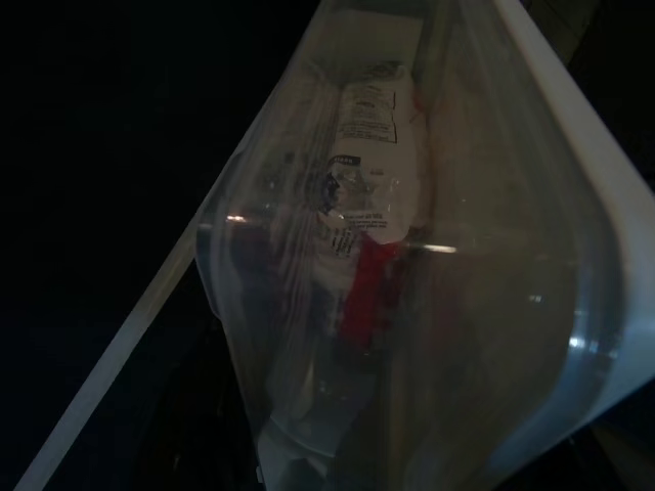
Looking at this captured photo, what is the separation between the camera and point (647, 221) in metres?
0.101

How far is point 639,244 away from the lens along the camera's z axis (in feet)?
0.313

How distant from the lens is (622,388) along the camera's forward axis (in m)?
0.097

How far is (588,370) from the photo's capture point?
0.312ft

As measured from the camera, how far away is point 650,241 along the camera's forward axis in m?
0.105

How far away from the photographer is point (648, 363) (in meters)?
0.094

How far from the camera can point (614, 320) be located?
9.1cm

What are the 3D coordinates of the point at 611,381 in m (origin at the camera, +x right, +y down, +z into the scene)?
(0.065, 0.031, 0.094)

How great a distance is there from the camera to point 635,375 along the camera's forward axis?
0.096 metres

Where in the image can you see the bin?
[492, 308]
